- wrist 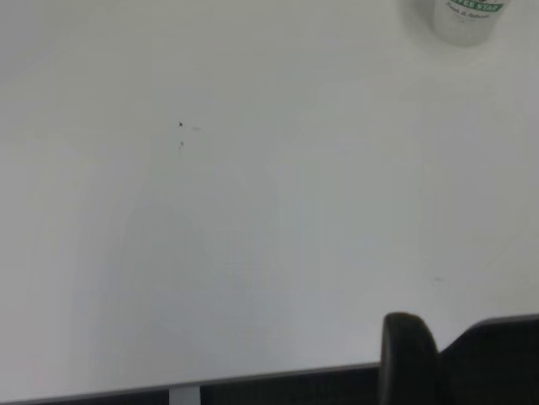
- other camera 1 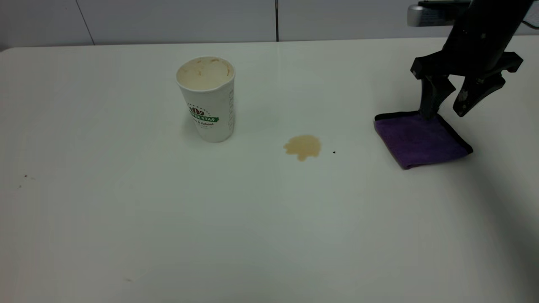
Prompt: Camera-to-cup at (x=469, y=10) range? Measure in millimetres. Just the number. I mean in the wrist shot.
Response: 557

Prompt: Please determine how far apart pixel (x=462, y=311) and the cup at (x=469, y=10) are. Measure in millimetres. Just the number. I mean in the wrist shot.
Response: 275

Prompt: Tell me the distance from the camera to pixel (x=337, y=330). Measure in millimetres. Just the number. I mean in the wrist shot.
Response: 484

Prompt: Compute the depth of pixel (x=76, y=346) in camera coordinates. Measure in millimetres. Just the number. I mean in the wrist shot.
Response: 481

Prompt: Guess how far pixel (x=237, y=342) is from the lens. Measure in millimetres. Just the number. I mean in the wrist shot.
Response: 481

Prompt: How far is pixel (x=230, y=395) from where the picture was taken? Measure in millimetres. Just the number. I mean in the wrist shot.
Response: 1316

